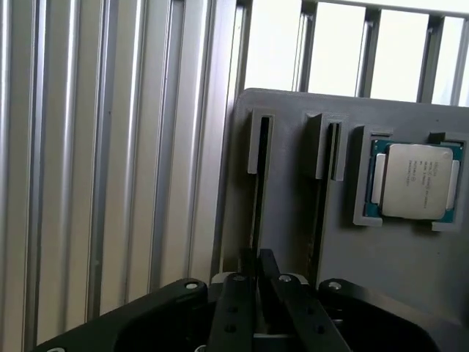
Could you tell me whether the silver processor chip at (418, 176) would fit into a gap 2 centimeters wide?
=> No
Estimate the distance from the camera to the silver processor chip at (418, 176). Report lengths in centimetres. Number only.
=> 16.3
